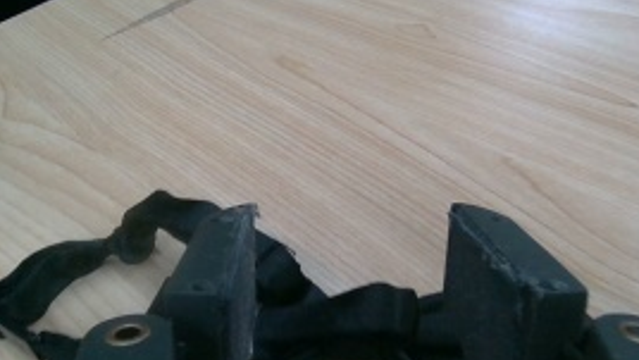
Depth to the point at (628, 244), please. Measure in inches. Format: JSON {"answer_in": 6}
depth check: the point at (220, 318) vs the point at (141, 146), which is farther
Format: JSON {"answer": "point at (141, 146)"}
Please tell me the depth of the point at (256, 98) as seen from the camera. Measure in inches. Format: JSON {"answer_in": 9}
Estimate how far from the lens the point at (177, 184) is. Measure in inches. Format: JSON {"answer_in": 8}
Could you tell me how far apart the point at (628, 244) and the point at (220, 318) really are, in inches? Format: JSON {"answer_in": 6}
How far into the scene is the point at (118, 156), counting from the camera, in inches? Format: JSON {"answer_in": 8}
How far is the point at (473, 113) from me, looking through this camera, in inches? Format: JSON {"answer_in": 8}
